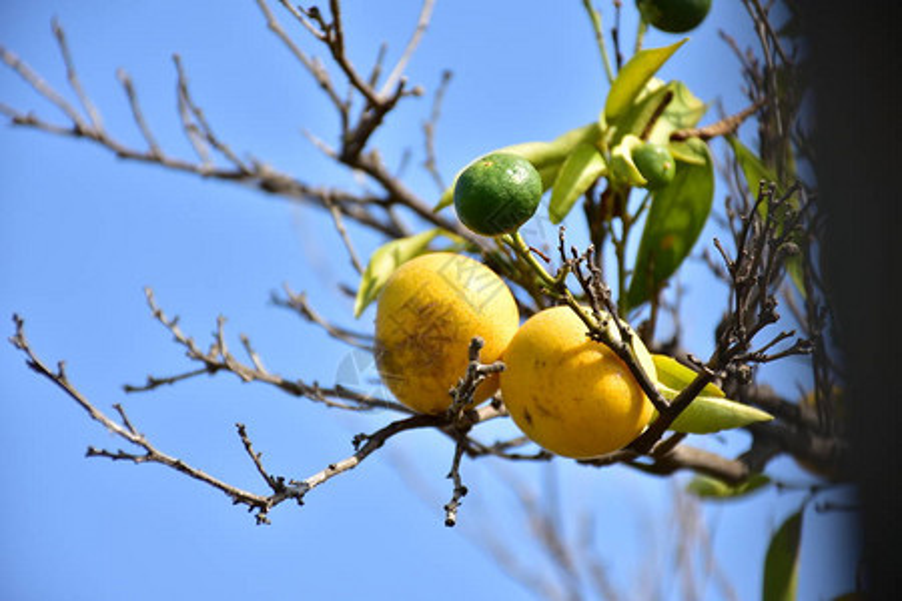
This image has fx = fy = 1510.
Prompt: open gripper how much for the ripe citrus fruit at pixel 439,327? (in centimeters)
Response: 6.8 centimetres

Prompt: open gripper how much for the green unripe citrus fruit at pixel 498,193? (in centimeters)
Response: 3.4 centimetres

Prompt: How long is the green leaf at pixel 672,227? (in centimeters)
Response: 8.7 centimetres

